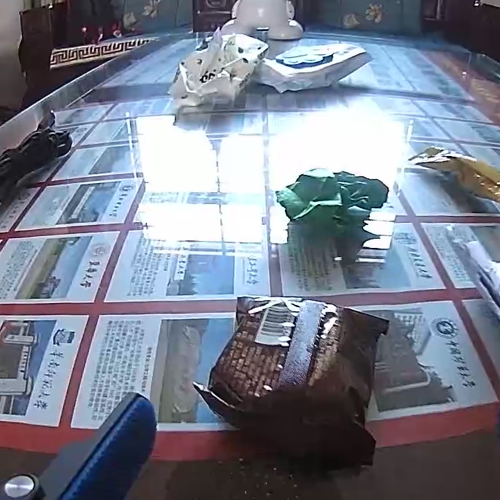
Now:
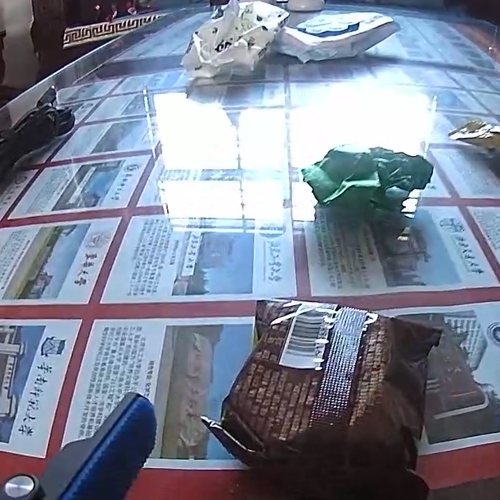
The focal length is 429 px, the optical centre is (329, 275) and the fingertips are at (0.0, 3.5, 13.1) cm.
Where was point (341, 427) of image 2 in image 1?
[302, 387]
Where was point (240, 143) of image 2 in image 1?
[220, 167]
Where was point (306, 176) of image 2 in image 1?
[279, 197]
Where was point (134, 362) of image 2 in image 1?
[135, 348]
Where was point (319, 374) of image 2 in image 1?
[285, 348]
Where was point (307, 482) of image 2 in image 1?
[278, 434]
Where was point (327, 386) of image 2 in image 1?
[292, 356]
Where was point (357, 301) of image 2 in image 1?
[320, 298]
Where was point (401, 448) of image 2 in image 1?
[350, 405]
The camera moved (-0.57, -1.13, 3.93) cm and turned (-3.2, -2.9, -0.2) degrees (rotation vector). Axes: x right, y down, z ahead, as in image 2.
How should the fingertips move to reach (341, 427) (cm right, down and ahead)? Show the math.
In image 1: (302, 387)
Lens distortion: small
Without the rotation = (302, 387) rotated by (3.2, 2.9, 0.2) degrees = (324, 362)
Parallax in y = 362 - 427 = -65 px
Pixels from centre = 362 - 275 = 87 px
Depth = (focal length × move down - pixels from centre × move ahead) / parallax = (429 × (-1.13) - 87 × 3.93) / (-65) = (-484.77 - 341.91) / (-65) = -826.68 / (-65) = 12.7 cm
Right of the camera ≈ 0.4 cm
Down from the camera ≈ 4.7 cm
From the fingertips = (right, down, depth) - fingertips = (0.4, 4.7, 12.7) - (0.0, 3.5, 13.1) = (0.4, 1.2, -0.4) cm
Would the fingertips close on that exact spot? maybe
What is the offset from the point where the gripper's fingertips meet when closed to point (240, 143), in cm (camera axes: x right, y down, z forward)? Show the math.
In image 1: (220, 167)
Lens distortion: small
Without the rotation = (220, 167) rotated by (3.2, 2.9, 0.2) degrees = (242, 142)
Parallax in x = 242 - 240 = 2 px, too small to triangulate
Depth by eye ≈ 31.2 cm
Right of the camera ≈ -6.8 cm
Down from the camera ≈ -10.1 cm
From the fingertips = (right, down, depth) - fingertips = (-6.8, -10.1, 31.2) - (0.0, 3.5, 13.1) = (-6.8, -13.6, 18.1) cm
Would the fingertips close on that exact spot? no
